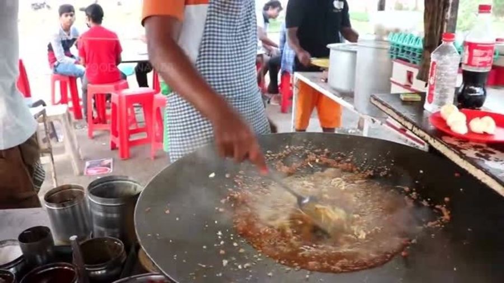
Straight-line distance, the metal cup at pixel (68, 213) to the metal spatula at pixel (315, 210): 0.5 metres.
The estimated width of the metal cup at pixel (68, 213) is 0.1 metres.
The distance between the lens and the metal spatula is 1.4 metres.
